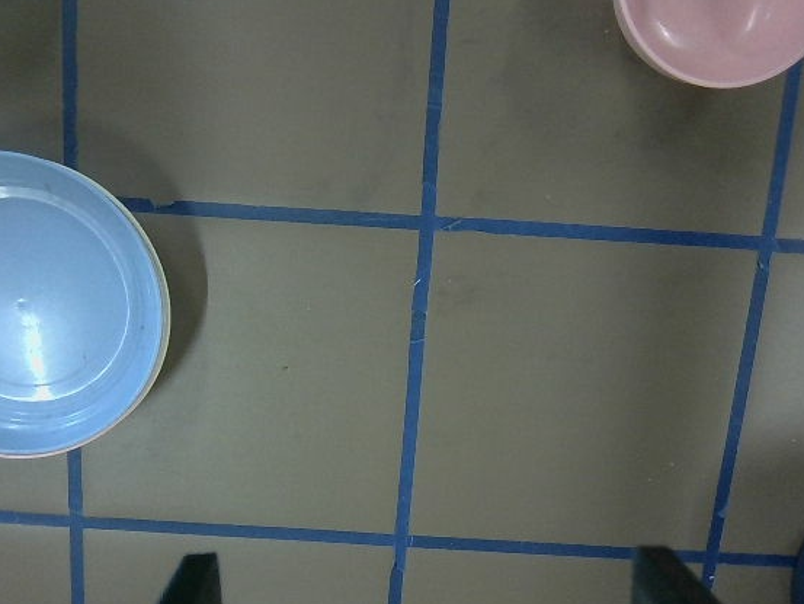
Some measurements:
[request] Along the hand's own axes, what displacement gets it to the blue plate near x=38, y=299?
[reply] left by 9.7 inches; up by 1.5 inches; forward by 12.5 inches
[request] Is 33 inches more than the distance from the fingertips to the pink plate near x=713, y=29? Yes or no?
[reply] yes
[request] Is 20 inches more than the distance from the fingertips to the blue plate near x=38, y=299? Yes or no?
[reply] yes
